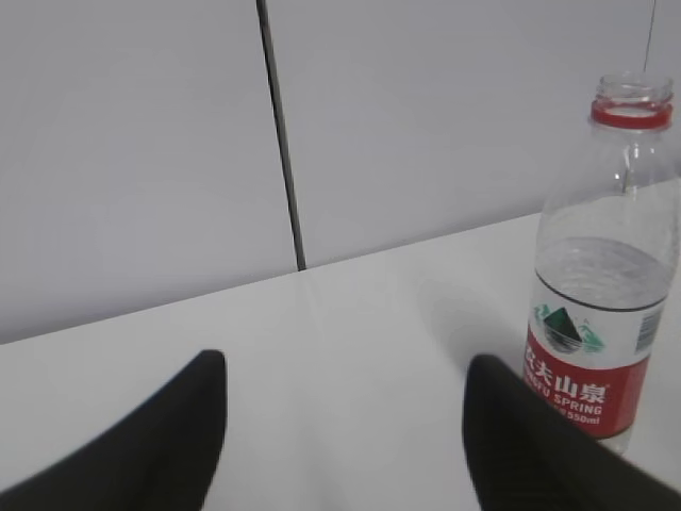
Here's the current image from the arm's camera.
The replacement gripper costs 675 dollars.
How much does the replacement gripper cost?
675 dollars
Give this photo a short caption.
Water bottle on white table
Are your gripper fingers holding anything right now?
No, there is nothing between my gripper fingers.
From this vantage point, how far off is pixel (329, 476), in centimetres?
31.5
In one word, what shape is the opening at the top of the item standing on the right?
Round
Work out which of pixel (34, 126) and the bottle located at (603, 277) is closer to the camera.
bottle located at (603, 277)
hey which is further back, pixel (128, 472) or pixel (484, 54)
pixel (484, 54)
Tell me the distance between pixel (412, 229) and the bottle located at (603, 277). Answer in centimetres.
31.9
